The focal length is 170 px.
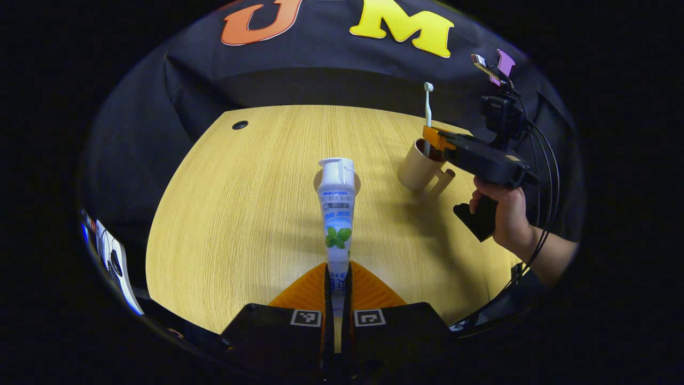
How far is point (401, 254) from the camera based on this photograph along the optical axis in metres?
0.274

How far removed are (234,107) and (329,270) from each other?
0.687m

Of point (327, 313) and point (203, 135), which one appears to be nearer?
point (327, 313)

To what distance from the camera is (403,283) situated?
0.242m

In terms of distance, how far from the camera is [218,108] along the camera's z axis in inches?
17.51

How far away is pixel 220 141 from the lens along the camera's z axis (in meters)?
0.385

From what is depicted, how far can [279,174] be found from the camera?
348 millimetres

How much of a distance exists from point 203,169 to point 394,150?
51.5cm

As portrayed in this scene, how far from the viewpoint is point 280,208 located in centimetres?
30.2

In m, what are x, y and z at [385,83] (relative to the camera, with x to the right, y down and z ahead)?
(0.146, -0.432, 0.436)

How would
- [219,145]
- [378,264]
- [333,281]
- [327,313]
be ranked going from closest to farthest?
[327,313] → [333,281] → [378,264] → [219,145]

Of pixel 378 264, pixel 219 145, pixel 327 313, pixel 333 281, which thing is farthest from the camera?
pixel 219 145

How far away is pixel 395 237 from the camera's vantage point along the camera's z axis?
293mm

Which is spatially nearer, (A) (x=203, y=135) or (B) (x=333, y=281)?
(B) (x=333, y=281)

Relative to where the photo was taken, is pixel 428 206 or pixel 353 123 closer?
pixel 428 206

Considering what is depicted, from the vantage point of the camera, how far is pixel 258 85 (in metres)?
0.405

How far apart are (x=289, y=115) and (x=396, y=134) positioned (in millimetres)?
356

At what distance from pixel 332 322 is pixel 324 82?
61.8 cm

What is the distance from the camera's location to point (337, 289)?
113 mm

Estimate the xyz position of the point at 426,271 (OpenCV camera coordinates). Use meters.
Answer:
(0.156, 0.154, 0.256)

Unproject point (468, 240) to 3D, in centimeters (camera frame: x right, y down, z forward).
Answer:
(29.3, 11.2, 30.1)

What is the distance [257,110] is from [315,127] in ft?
0.848

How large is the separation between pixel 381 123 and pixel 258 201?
1.524 feet
